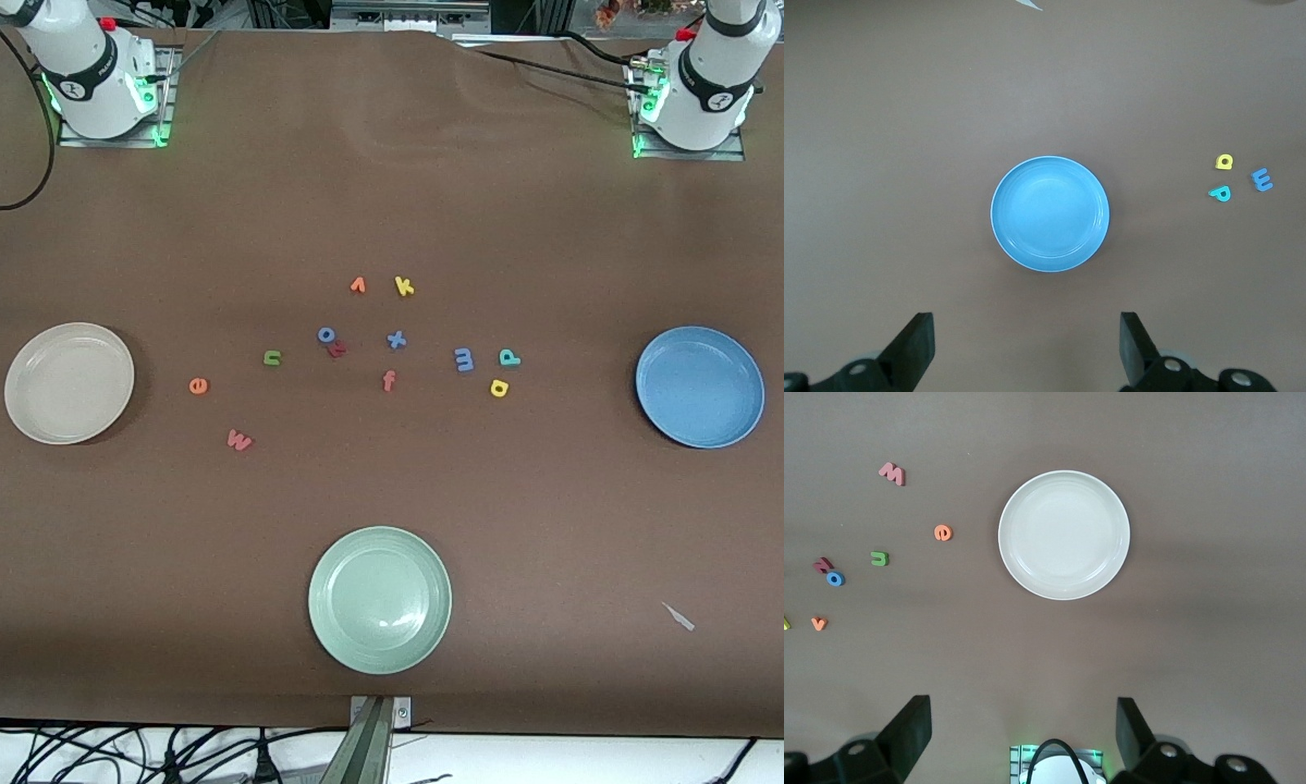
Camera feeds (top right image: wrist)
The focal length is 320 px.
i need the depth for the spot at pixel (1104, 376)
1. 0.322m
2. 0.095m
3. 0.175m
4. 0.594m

4. 0.594m

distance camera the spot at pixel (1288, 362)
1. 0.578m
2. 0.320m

1. 0.578m

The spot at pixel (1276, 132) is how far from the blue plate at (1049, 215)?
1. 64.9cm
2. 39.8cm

2. 39.8cm

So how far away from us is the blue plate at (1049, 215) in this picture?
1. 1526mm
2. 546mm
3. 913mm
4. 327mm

2. 546mm

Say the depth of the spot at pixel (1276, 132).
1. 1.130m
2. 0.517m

2. 0.517m

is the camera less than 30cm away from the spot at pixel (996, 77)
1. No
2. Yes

1. No

